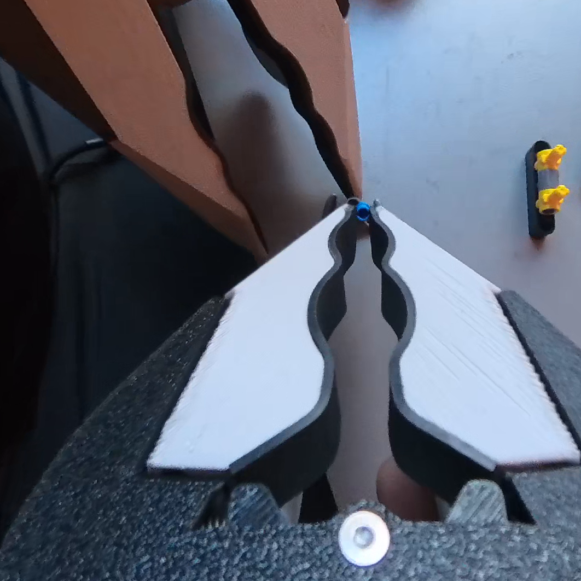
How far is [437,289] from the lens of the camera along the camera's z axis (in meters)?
0.094

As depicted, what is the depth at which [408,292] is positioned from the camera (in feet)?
0.311

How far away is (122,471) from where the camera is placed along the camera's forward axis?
2.75 inches

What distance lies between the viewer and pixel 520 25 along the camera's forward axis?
174 mm

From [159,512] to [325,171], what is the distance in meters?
0.142

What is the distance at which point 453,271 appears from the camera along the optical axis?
0.326 ft

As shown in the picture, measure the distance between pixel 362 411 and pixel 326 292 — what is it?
0.259 feet

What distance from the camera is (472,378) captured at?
0.074 meters

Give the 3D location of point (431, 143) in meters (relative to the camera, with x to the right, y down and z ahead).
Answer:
(0.060, -0.062, 0.173)

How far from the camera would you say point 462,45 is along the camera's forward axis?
0.177 m

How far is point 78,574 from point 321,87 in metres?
0.129

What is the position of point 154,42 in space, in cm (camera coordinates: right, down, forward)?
(-3.4, -6.6, 11.9)

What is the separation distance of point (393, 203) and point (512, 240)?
0.165 ft

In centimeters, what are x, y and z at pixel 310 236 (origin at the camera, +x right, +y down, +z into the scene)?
(0.6, -1.5, 11.7)

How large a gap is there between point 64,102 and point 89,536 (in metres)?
0.102

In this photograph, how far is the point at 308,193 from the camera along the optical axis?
0.178 m

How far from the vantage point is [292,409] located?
0.243ft
